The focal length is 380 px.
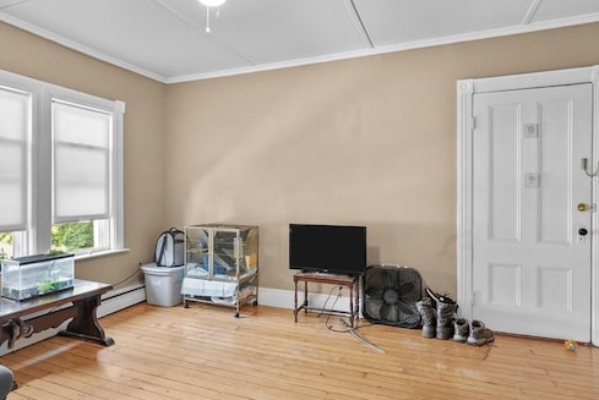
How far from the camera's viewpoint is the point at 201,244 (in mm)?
4084

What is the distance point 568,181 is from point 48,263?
171 inches

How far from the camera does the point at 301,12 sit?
9.80ft

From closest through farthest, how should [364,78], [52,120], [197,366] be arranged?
[197,366]
[52,120]
[364,78]

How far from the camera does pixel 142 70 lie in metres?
4.25

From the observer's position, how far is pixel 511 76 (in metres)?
3.46

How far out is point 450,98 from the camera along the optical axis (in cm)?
365

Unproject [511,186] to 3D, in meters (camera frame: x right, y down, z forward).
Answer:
(1.84, -0.11, 3.49)

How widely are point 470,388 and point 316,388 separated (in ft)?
3.27

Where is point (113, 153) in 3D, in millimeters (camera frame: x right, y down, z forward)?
(-2047, -510, 3962)

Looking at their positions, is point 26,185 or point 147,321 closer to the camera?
point 26,185

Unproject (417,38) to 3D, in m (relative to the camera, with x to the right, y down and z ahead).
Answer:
(1.07, -1.49, 3.62)

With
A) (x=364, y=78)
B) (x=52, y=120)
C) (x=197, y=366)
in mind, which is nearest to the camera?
(x=197, y=366)

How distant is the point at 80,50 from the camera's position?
348cm

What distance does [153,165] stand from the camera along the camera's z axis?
14.9ft

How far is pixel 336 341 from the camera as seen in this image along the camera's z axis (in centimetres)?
324

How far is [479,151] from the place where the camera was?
356cm

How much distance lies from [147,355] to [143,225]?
1898 millimetres

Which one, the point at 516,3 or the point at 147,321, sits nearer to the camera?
the point at 516,3

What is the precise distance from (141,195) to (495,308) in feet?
12.7

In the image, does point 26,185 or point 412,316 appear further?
point 412,316

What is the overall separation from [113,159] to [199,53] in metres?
1.47

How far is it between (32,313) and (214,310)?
180 cm
